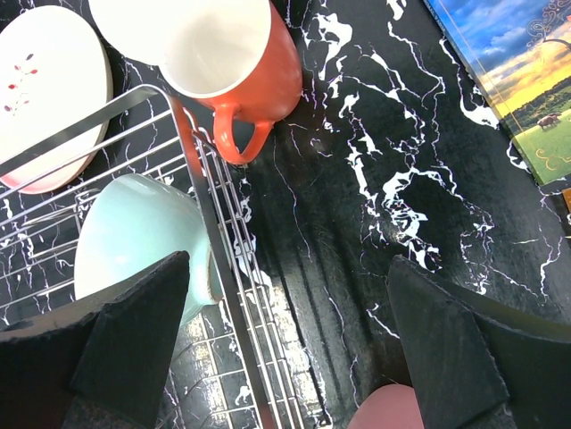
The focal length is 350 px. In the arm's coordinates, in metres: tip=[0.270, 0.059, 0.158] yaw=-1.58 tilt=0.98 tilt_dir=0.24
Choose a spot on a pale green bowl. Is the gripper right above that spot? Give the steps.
Pale green bowl: at (141, 219)
Spot straight below the gripper: (350, 252)
Error right in the picture ≈ -0.098 m
Error up in the picture ≈ 0.023 m
Picture right, in the arm's axes = (cos(yaw), sin(yaw)) = (cos(-1.58), sin(-1.58)) = (-0.009, -1.000)
Picture up, in the arm's axes = (-sin(yaw), cos(yaw)) = (1.000, -0.009)
Move = error right × picture right + error up × picture up = -0.098 × (-0.009, -1.000) + 0.023 × (1.000, -0.009) = (0.024, 0.098) m
Goal = tip + move = (0.270, 0.059) + (0.024, 0.098) = (0.294, 0.157) m
Distance to move = √(0.024² + 0.098²) = 0.101 m
Lined up (within 0.02 m)? 0.101 ≥ 0.02, so no
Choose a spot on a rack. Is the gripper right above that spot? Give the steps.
Rack: at (219, 384)
Spot straight below the gripper: (350, 252)
Error right in the picture ≈ -0.124 m
Error up in the picture ≈ -0.122 m
Picture right, in the arm's axes = (cos(yaw), sin(yaw)) = (cos(-1.58), sin(-1.58)) = (-0.009, -1.000)
Picture up, in the arm's axes = (-sin(yaw), cos(yaw)) = (1.000, -0.009)
Move = error right × picture right + error up × picture up = -0.124 × (-0.009, -1.000) + (-0.122) × (1.000, -0.009) = (-0.121, 0.125) m
Goal = tip + move = (0.270, 0.059) + (-0.121, 0.125) = (0.149, 0.184) m
Distance to move = √((-0.121)² + 0.125²) = 0.174 m
Lined up (within 0.02 m)? 0.174 ≥ 0.02, so no
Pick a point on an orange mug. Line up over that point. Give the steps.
Orange mug: at (230, 58)
Spot straight below the gripper: (350, 252)
Error right in the picture ≈ -0.069 m
Error up in the picture ≈ 0.141 m
Picture right, in the arm's axes = (cos(yaw), sin(yaw)) = (cos(-1.58), sin(-1.58)) = (-0.009, -1.000)
Picture up, in the arm's axes = (-sin(yaw), cos(yaw)) = (1.000, -0.009)
Move = error right × picture right + error up × picture up = -0.069 × (-0.009, -1.000) + 0.141 × (1.000, -0.009) = (0.142, 0.068) m
Goal = tip + move = (0.270, 0.059) + (0.142, 0.068) = (0.412, 0.127) m
Distance to move = √(0.142² + 0.068²) = 0.157 m
Lined up before the move (within 0.02 m)? 0.157 ≥ 0.02, so no
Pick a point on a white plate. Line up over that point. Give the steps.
White plate: at (56, 82)
Spot straight below the gripper: (350, 252)
Error right in the picture ≈ -0.323 m
Error up in the picture ≈ 0.189 m
Picture right, in the arm's axes = (cos(yaw), sin(yaw)) = (cos(-1.58), sin(-1.58)) = (-0.009, -1.000)
Picture up, in the arm's axes = (-sin(yaw), cos(yaw)) = (1.000, -0.009)
Move = error right × picture right + error up × picture up = -0.323 × (-0.009, -1.000) + 0.189 × (1.000, -0.009) = (0.192, 0.321) m
Goal = tip + move = (0.270, 0.059) + (0.192, 0.321) = (0.462, 0.380) m
Distance to move = √(0.192² + 0.321²) = 0.374 m
Lined up before the move (within 0.02 m)? 0.374 ≥ 0.02, so no
